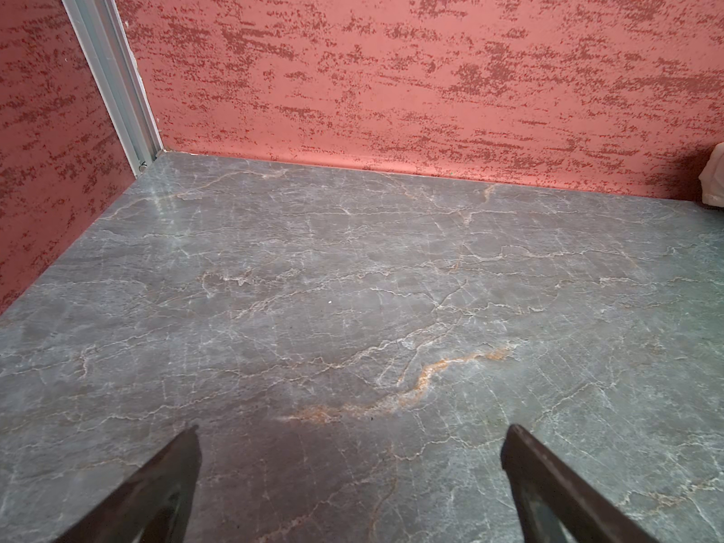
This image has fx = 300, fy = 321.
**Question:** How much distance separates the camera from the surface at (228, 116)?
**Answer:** 39.9 centimeters

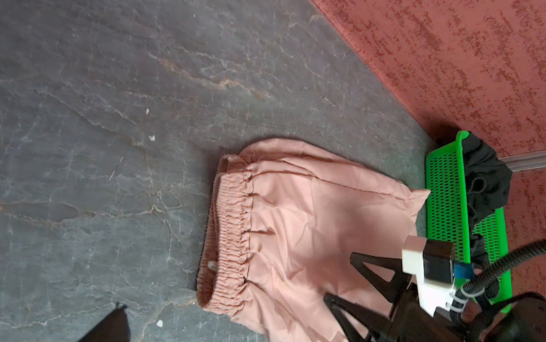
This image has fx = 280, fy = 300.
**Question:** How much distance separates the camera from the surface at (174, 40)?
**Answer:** 34.4 centimeters

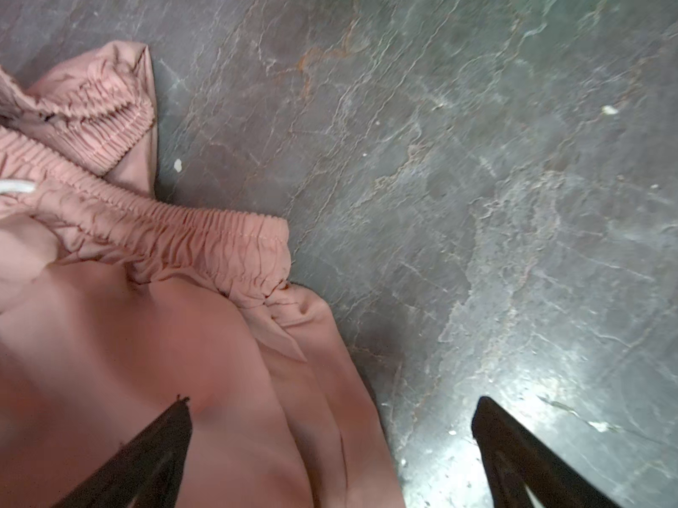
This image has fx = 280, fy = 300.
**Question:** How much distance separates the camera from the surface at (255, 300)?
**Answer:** 12.9 centimeters

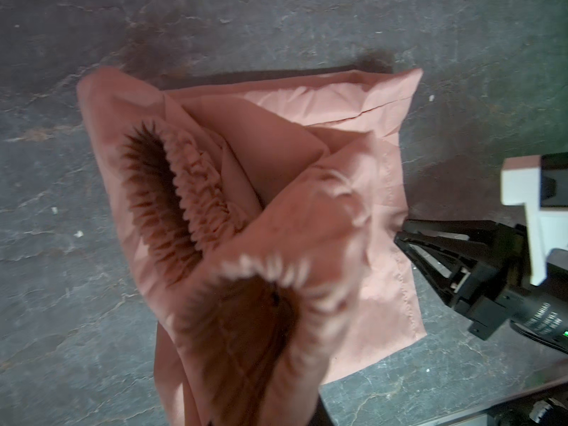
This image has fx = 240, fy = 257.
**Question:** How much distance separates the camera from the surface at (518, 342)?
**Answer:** 39.8 centimeters

